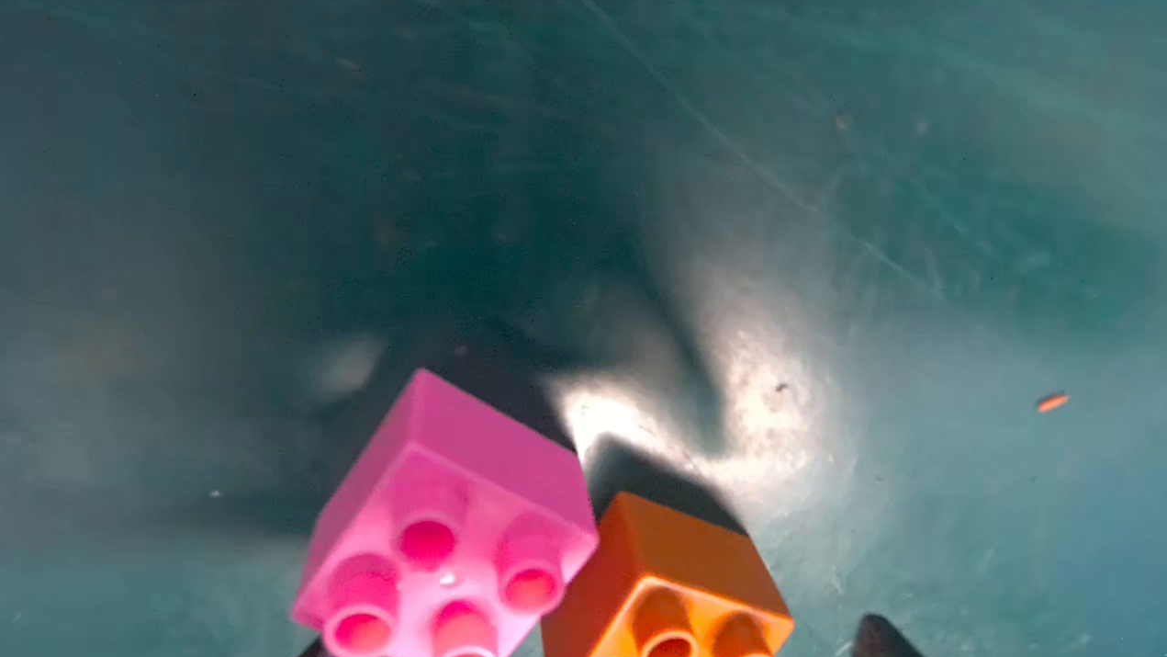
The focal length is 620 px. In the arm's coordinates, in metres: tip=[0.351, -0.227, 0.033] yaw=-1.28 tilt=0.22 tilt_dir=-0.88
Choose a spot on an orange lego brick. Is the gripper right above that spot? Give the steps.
Orange lego brick: pixel (667, 629)
Going straight down, the gripper lands at: (608, 593)
Error right in the image ≈ 0.009 m
Error up in the image ≈ -0.003 m
Image right, in the arm's axes = (cos(yaw), sin(yaw)) = (cos(-1.28), sin(-1.28)) = (0.287, -0.958)
Image up, in the arm's axes = (-sin(yaw), cos(yaw)) = (0.958, 0.287)
Move = error right × image right + error up × image up = 0.009 × (0.287, -0.958) + (-0.003) × (0.958, 0.287) = (0.000, -0.009) m
Target = tip + move = (0.351, -0.227) + (0.000, -0.009) = (0.351, -0.236) m
Length of the move = √(0.000² + (-0.009)²) = 0.009 m
Lined up (within 0.02 m)? 0.009 < 0.02, so yes
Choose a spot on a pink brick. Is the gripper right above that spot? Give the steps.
Pink brick: pixel (454, 541)
Going straight down, the gripper lands at: (608, 593)
Error right in the image ≈ -0.020 m
Error up in the image ≈ 0.026 m
Image right, in the arm's axes = (cos(yaw), sin(yaw)) = (cos(-1.28), sin(-1.28)) = (0.287, -0.958)
Image up, in the arm's axes = (-sin(yaw), cos(yaw)) = (0.958, 0.287)
Move = error right × image right + error up × image up = -0.020 × (0.287, -0.958) + 0.026 × (0.958, 0.287) = (0.019, 0.027) m
Target = tip + move = (0.351, -0.227) + (0.019, 0.027) = (0.370, -0.200) m
Length of the move = √(0.019² + 0.027²) = 0.033 m
Lined up (within 0.02 m)? 0.033 ≥ 0.02, so no
